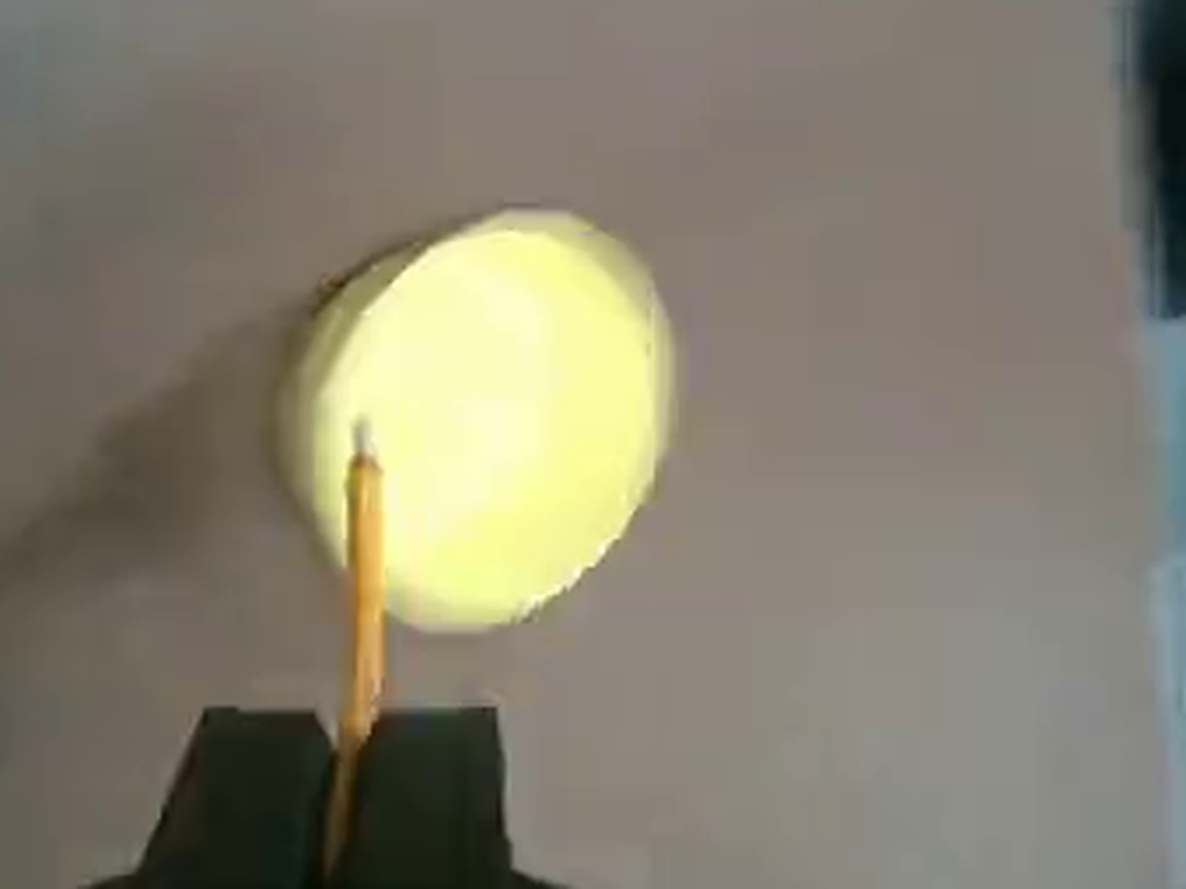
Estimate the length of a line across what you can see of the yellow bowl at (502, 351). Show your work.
Actual span ≈ 11.3 cm
Edge pixels: (423, 250), (553, 594)
Span in pixels = √((553 − 423)² + (594 − 250)²) = 368 px
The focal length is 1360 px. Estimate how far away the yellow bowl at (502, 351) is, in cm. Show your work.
Distance from the camera = focal length × actual span / span in pixels = 1360 × 11.3 / 368 = 41.8 cm
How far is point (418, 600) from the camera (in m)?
0.394
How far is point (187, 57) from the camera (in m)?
0.373
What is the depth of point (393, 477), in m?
0.428
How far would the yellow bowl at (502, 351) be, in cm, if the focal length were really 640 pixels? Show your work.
Distance from the camera = focal length × actual span / span in pixels = 640 × 11.3 / 368 = 19.7 cm
